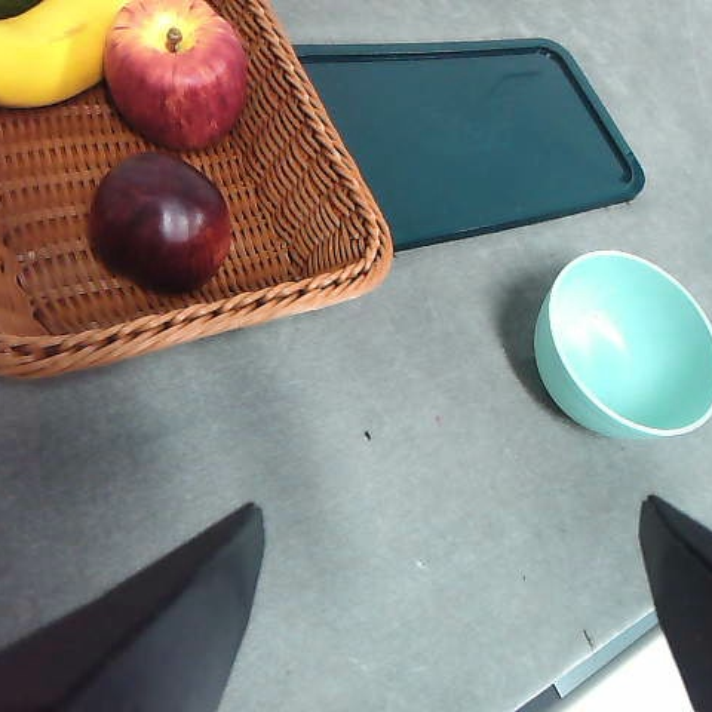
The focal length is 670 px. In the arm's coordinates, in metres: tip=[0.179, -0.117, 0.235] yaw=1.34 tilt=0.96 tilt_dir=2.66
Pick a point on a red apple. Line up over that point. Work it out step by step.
Red apple: pixel (174, 70)
Going straight down, the gripper lands at: (288, 671)
Gap right in the picture ~ -0.099 m
Gap up in the picture ~ 0.249 m
Picture right, in the arm's axes = (cos(yaw), sin(yaw)) = (cos(1.34), sin(1.34)) = (0.229, 0.973)
Picture up, in the arm's axes = (-sin(yaw), cos(yaw)) = (-0.973, 0.229)
Move = gap right * picture right + gap up * picture up = -0.099 * (0.229, 0.973) + 0.249 * (-0.973, 0.229) = (-0.265, -0.039) m
New position = tip + move = (0.179, -0.117) + (-0.265, -0.039) = (-0.086, -0.156) m
Distance to move = sqrt((-0.265)**2 + (-0.039)**2) = 0.268 m
Lined up before moving (within 0.02 m)? 0.268 >= 0.02, so no
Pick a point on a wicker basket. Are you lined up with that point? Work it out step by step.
Wicker basket: pixel (318, 252)
Going straight down, the gripper lands at: (288, 671)
Gap right in the picture ~ -0.016 m (as if seen from straight overhead; perspective puts the point's pixel right of the landing spot)
Gap up in the picture ~ 0.202 m
Picture right, in the arm's axes = (cos(yaw), sin(yaw)) = (cos(1.34), sin(1.34)) = (0.229, 0.973)
Picture up, in the arm's axes = (-sin(yaw), cos(yaw)) = (-0.973, 0.229)
Move = gap right * picture right + gap up * picture up = -0.016 * (0.229, 0.973) + 0.202 * (-0.973, 0.229) = (-0.200, 0.031) m
New position = tip + move = (0.179, -0.117) + (-0.200, 0.031) = (-0.021, -0.086) m
Distance to move = sqrt((-0.200)**2 + 0.031**2) = 0.202 m
Lined up (within 0.02 m)? 0.202 >= 0.02, so no
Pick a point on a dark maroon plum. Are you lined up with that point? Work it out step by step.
Dark maroon plum: pixel (159, 221)
Going straight down, the gripper lands at: (288, 671)
Gap right in the picture ~ -0.089 m
Gap up in the picture ~ 0.167 m
Picture right, in the arm's axes = (cos(yaw), sin(yaw)) = (cos(1.34), sin(1.34)) = (0.229, 0.973)
Picture up, in the arm's axes = (-sin(yaw), cos(yaw)) = (-0.973, 0.229)
Move = gap right * picture right + gap up * picture up = -0.089 * (0.229, 0.973) + 0.167 * (-0.973, 0.229) = (-0.183, -0.048) m
New position = tip + move = (0.179, -0.117) + (-0.183, -0.048) = (-0.004, -0.165) m
Distance to move = sqrt((-0.183)**2 + (-0.048)**2) = 0.189 m
Lined up (within 0.02 m)? 0.189 >= 0.02, so no
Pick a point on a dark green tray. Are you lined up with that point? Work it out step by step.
Dark green tray: pixel (466, 137)
Going straight down, the gripper lands at: (288, 671)
Gap right in the picture ~ 0.078 m
Gap up in the picture ~ 0.353 m
Picture right, in the arm's axes = (cos(yaw), sin(yaw)) = (cos(1.34), sin(1.34)) = (0.229, 0.973)
Picture up, in the arm's axes = (-sin(yaw), cos(yaw)) = (-0.973, 0.229)
Move = gap right * picture right + gap up * picture up = 0.078 * (0.229, 0.973) + 0.353 * (-0.973, 0.229) = (-0.326, 0.157) m
New position = tip + move = (0.179, -0.117) + (-0.326, 0.157) = (-0.147, 0.040) m
Distance to move = sqrt((-0.326)**2 + 0.157**2) = 0.362 m
Lined up (within 0.02 m)? 0.362 >= 0.02, so no
